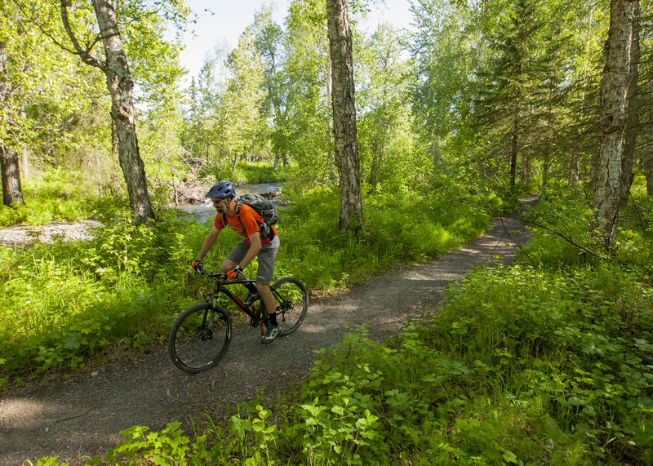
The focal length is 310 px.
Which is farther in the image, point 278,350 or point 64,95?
point 64,95

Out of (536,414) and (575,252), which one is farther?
(575,252)

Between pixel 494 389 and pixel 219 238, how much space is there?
21.4 feet

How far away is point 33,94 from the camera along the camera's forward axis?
1258 centimetres

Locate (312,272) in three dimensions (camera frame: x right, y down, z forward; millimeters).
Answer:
(-319, 876, 6977)

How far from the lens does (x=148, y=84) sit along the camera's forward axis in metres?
16.1

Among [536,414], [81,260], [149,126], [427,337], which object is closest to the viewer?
[536,414]

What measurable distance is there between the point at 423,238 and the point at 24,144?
48.6 feet

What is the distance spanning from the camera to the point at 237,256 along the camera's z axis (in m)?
4.76

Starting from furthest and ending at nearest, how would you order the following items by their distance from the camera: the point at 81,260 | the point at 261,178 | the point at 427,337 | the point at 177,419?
the point at 261,178, the point at 81,260, the point at 427,337, the point at 177,419

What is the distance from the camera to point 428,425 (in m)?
2.82

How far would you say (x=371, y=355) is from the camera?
3.89 meters

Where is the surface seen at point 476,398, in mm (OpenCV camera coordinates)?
(1471, 1628, 3066)

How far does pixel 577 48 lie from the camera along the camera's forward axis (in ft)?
56.2

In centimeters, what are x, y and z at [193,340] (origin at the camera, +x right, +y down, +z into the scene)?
(-191, 155, 448)

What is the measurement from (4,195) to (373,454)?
58.9 ft

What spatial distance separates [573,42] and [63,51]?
24.4 metres

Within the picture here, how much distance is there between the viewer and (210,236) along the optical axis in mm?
4520

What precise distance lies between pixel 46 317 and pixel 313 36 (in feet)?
60.4

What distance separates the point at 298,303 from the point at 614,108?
6986mm

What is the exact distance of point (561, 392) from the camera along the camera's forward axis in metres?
3.12

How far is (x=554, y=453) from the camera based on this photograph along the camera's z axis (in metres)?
2.31

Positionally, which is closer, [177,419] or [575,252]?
[177,419]
